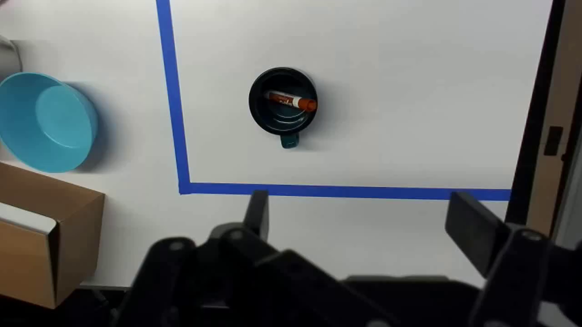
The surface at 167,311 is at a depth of 8.2 centimetres.
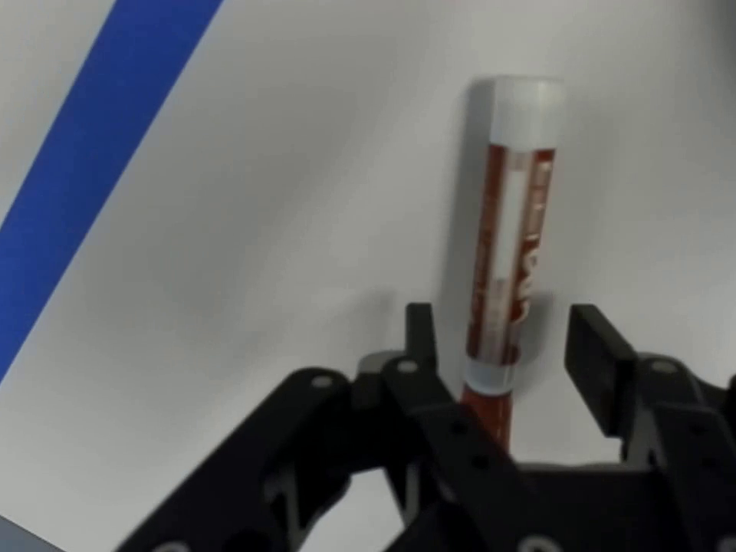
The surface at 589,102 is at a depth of 15.8 centimetres.
